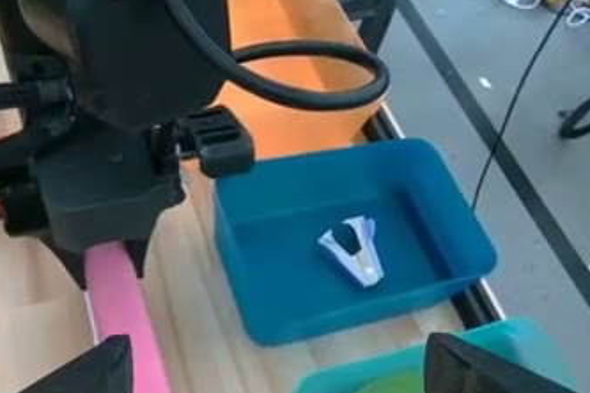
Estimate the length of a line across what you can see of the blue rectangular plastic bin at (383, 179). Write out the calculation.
True size: about 13.2 cm
Edges: (330, 151), (374, 319)
Size in the image = sqrt((374 - 330)^2 + (319 - 151)^2) = 174 px
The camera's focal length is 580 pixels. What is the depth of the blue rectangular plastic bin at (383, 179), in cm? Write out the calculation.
Depth = focal length * true size / size in the image = 580 * 13.2 / 174 = 44.0 cm
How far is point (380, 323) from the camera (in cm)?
44.5
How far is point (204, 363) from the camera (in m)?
0.409
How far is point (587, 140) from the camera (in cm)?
184.6
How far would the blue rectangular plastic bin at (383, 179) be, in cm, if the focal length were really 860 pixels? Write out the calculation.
Depth = focal length * true size / size in the image = 860 * 13.2 / 174 = 65.2 cm
